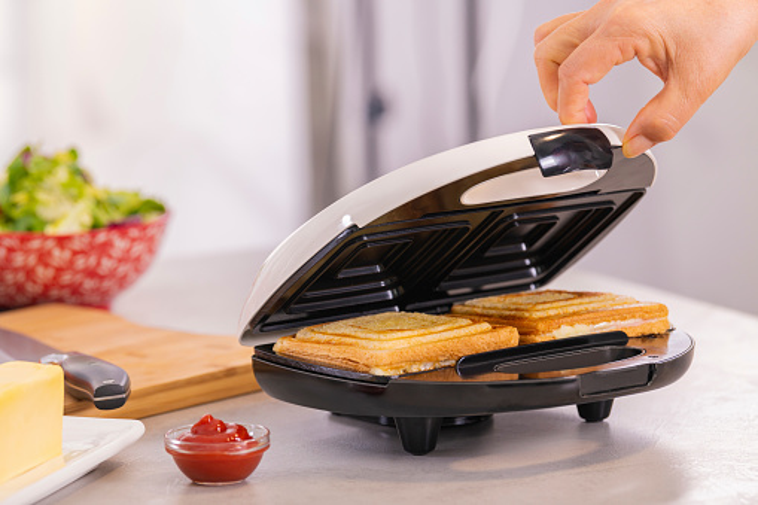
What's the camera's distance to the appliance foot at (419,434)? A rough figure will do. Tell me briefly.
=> From the lens, the appliance foot at (419,434) is about 76 centimetres away.
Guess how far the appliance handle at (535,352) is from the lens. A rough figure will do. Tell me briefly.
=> The depth of the appliance handle at (535,352) is 77 centimetres.
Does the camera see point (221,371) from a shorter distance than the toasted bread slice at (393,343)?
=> no
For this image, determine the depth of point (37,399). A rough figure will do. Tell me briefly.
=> The range from the camera to point (37,399) is 71 centimetres.
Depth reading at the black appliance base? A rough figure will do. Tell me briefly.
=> The estimated depth of the black appliance base from the camera is 72 centimetres.
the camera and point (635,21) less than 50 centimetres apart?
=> no
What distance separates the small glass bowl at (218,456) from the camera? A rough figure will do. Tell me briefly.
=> Measured from the camera, the small glass bowl at (218,456) is 71 centimetres away.
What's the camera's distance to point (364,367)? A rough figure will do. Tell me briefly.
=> From where the picture was taken, point (364,367) is about 74 centimetres away.
